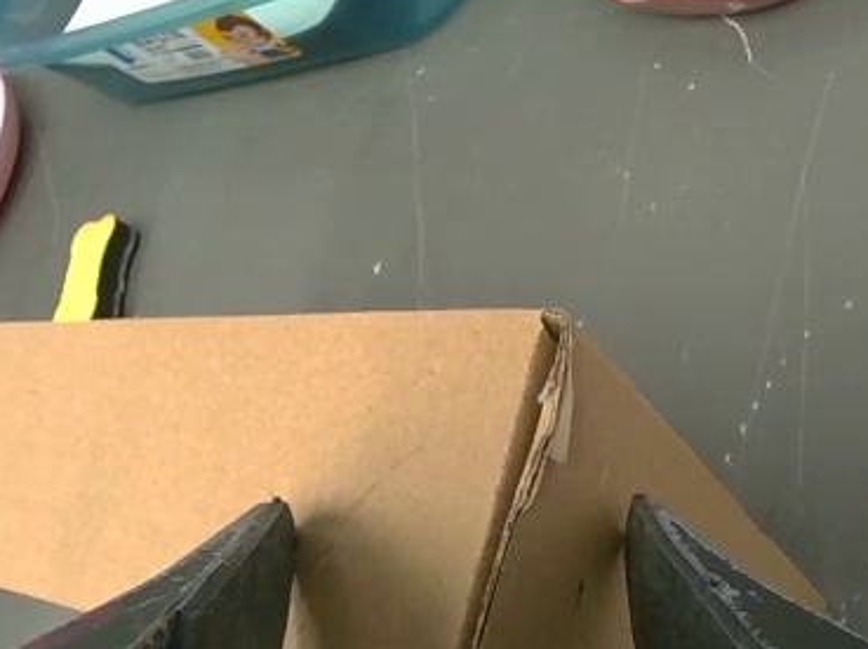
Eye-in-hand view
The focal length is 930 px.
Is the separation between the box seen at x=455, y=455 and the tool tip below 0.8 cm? No.
